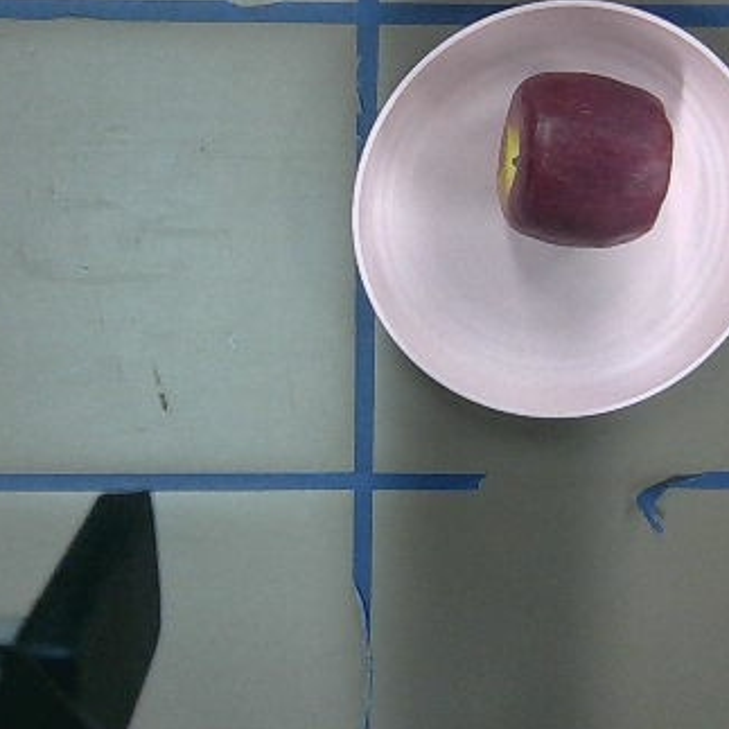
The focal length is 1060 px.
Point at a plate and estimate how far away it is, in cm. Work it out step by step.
Pixel: (558, 330)
Endpoints: (565, 1), (565, 418)
Size in pixels = 418 - 1 = 417 px
Physical size ≈ 19.9 cm
Distance from the camera = focal length × physical size / size in pixels = 1060 × 19.9 / 417 = 50.6 cm
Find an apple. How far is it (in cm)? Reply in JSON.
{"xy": [585, 159], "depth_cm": 43.0}
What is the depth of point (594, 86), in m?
0.445
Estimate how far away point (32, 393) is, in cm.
53.3
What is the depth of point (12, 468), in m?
0.543
